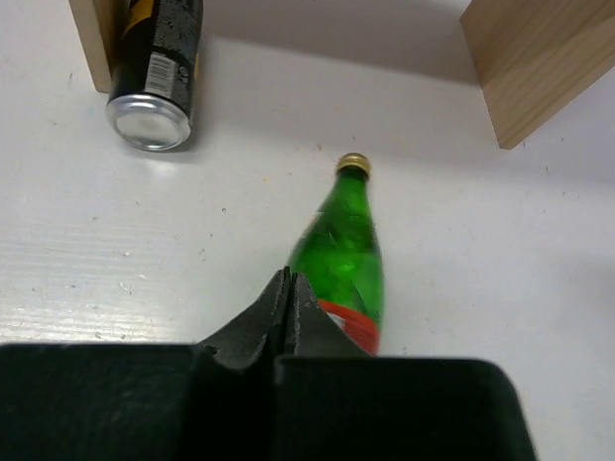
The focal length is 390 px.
Question: I'd like to know which is nearer the camera: the spot at pixel <333, 351> or the spot at pixel <270, 232>.
Answer: spot at pixel <333, 351>

Question: need distance the spot at pixel <472, 398> to the spot at pixel <535, 169>
[m] Digits only.
Answer: 0.448

Question: The spot at pixel <548, 390> closer than the spot at pixel <535, 169>?
Answer: Yep.

